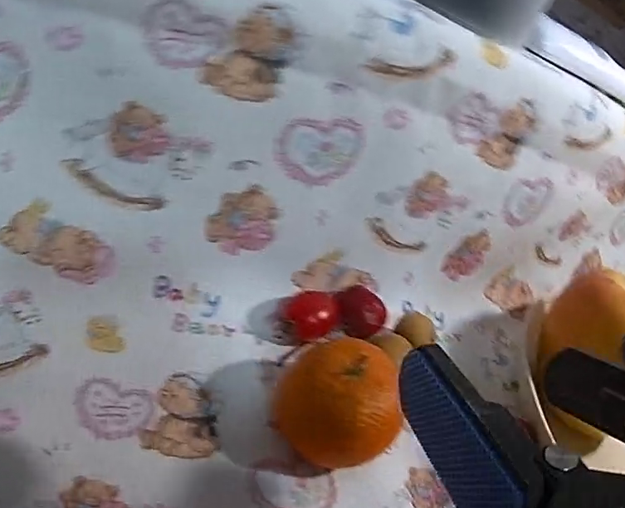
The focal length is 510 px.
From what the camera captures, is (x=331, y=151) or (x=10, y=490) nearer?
(x=10, y=490)

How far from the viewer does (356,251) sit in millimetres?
242

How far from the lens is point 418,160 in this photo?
0.220 metres

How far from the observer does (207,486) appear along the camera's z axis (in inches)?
6.37

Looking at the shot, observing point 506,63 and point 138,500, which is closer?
point 138,500

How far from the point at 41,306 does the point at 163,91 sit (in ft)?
0.328

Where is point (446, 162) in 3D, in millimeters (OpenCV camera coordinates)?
(63, -40, 226)

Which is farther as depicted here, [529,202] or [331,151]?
[529,202]

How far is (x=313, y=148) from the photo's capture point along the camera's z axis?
20.0 cm

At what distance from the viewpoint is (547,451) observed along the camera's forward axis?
7.9 centimetres

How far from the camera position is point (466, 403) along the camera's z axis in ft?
0.312

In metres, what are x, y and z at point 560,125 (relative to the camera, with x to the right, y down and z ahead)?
(0.132, -0.060, 0.236)

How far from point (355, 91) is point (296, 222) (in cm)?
6.2

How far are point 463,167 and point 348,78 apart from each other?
0.079 m

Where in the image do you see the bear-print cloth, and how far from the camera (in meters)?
(100,41), 0.146 meters

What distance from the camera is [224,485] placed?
0.541ft

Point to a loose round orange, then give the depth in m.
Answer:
(340, 400), 0.172 m

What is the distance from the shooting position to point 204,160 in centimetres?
18.8

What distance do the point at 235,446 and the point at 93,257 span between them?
0.096 m
